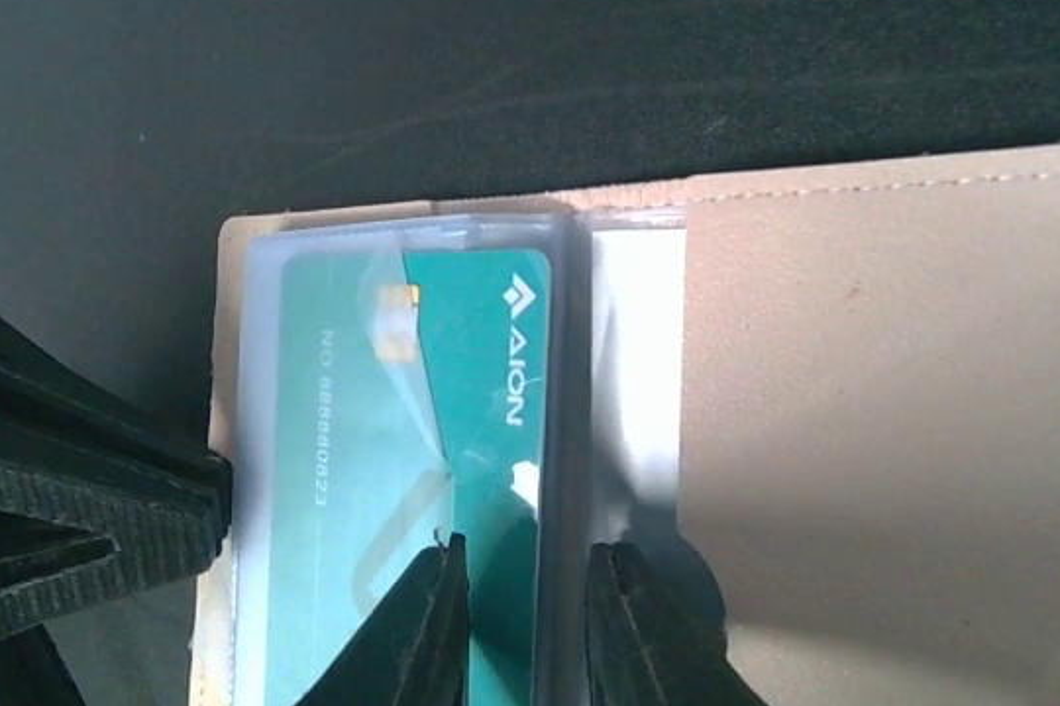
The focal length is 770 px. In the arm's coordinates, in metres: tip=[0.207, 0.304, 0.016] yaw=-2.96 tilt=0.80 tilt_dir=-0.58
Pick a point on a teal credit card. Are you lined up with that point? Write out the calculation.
Teal credit card: pixel (417, 350)
Where the gripper would land if it went straight down: (528, 585)
Offset right in the picture ≈ -0.017 m
Offset up in the picture ≈ 0.030 m
Picture right, in the arm's axes = (cos(yaw), sin(yaw)) = (cos(-2.96), sin(-2.96)) = (-0.984, -0.181)
Picture up, in the arm's axes = (-sin(yaw), cos(yaw)) = (0.181, -0.984)
Move = offset right × picture right + offset up × picture up = -0.017 × (-0.984, -0.181) + 0.030 × (0.181, -0.984) = (0.022, -0.026) m
Target = tip + move = (0.207, 0.304) + (0.022, -0.026) = (0.229, 0.278) m
Length of the move = √(0.022² + (-0.026)²) = 0.034 m
Lined up (within 0.02 m)? 0.034 ≥ 0.02, so no
